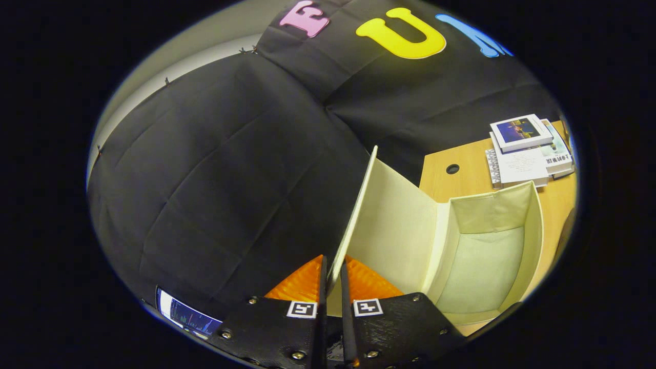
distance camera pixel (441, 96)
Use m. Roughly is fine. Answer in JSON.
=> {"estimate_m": 0.46}
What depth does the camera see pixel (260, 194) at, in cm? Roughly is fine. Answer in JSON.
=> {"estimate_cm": 57}
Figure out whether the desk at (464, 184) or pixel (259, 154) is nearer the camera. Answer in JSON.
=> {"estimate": "desk at (464, 184)"}
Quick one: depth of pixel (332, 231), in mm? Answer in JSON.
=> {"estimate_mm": 718}
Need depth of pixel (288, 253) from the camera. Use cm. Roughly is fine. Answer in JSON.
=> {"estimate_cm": 60}
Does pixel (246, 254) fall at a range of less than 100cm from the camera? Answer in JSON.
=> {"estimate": true}
